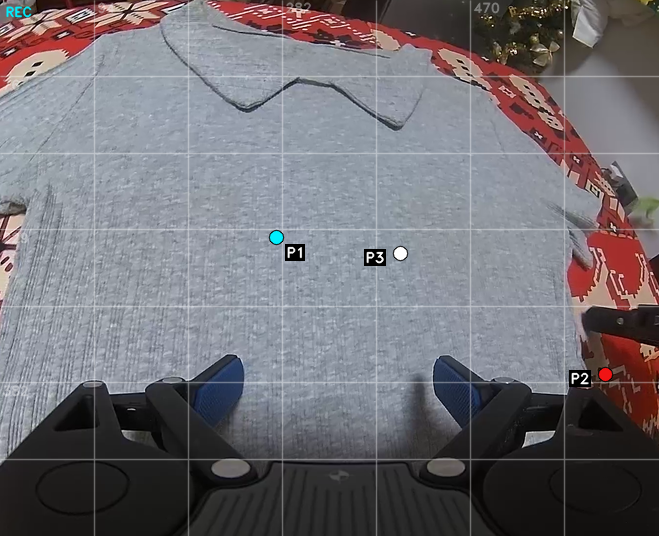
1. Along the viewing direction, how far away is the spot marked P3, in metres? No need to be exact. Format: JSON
{"result_m": 0.22}
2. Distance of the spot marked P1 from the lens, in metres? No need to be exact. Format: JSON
{"result_m": 0.20}
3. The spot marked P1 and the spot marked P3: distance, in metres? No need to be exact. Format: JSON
{"result_m": 0.08}
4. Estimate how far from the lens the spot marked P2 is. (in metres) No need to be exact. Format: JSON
{"result_m": 0.22}
